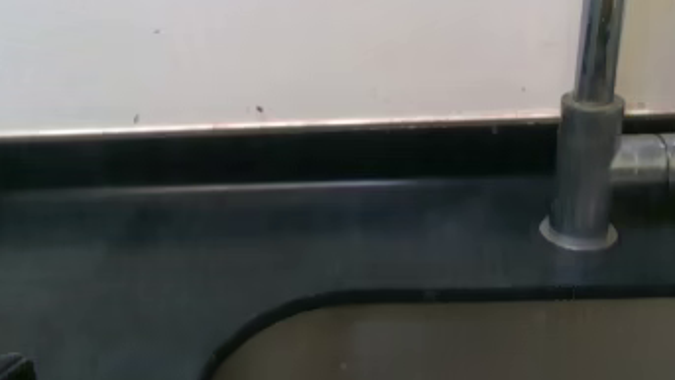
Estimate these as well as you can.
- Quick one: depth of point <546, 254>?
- 0.397 meters
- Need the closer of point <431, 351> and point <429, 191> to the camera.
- point <431, 351>
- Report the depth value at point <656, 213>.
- 0.433 meters
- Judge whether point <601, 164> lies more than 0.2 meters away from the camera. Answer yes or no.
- yes
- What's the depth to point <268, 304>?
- 0.376 meters
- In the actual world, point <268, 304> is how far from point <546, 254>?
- 0.172 meters
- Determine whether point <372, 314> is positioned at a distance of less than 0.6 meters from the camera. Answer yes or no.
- yes
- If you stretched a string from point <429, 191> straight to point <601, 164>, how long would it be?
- 0.136 meters
